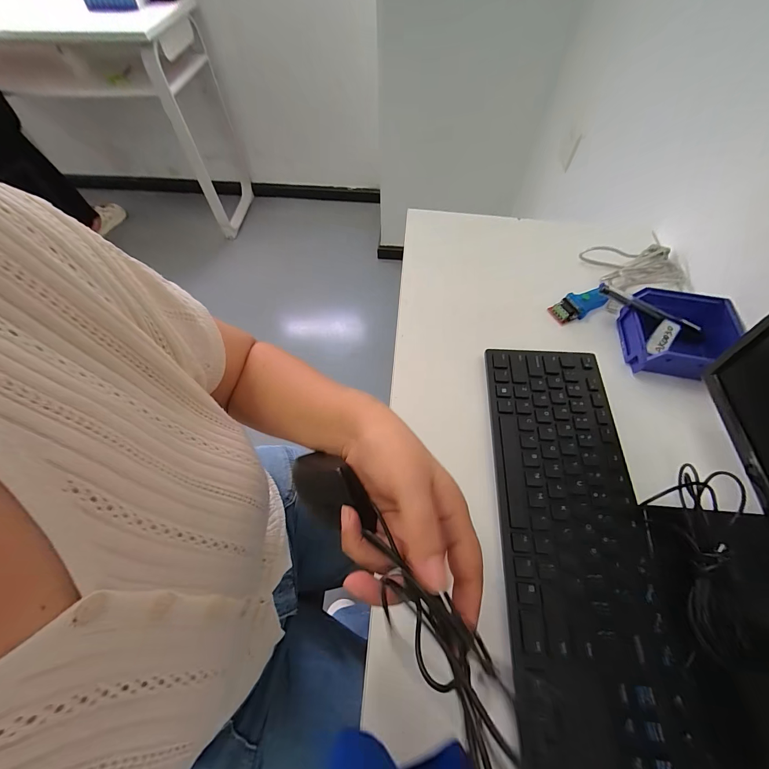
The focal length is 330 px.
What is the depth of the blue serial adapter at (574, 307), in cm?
44.3
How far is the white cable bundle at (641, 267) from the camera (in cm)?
46.6
